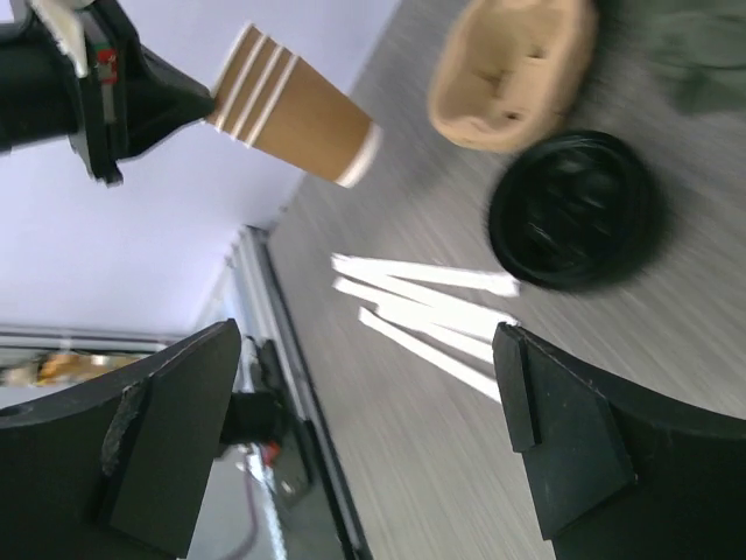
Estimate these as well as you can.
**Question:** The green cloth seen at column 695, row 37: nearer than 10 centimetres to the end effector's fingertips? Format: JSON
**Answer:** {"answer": false}

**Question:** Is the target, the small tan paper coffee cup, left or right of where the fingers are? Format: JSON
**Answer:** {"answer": "left"}

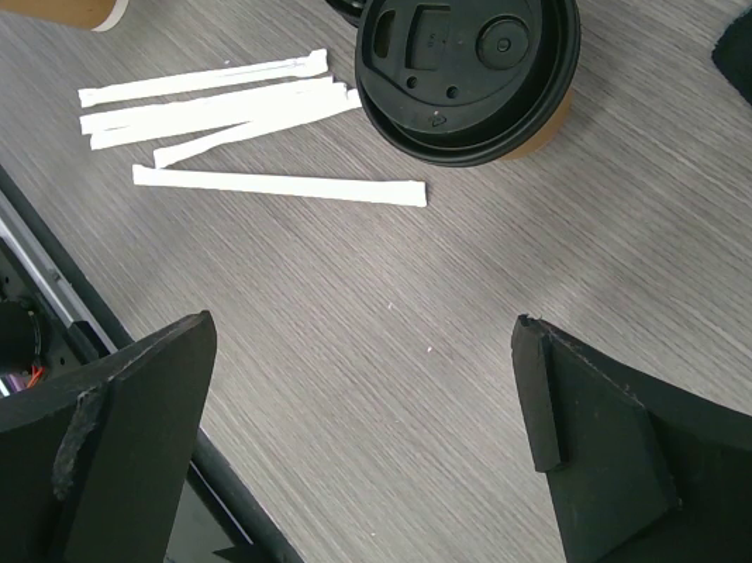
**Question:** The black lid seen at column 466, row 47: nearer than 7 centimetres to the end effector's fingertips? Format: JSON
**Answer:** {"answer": false}

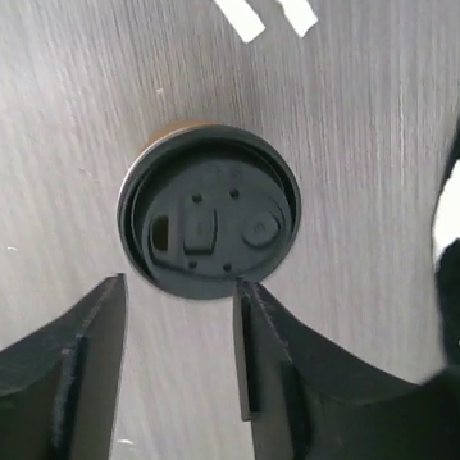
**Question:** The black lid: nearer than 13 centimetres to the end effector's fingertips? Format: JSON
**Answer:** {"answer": true}

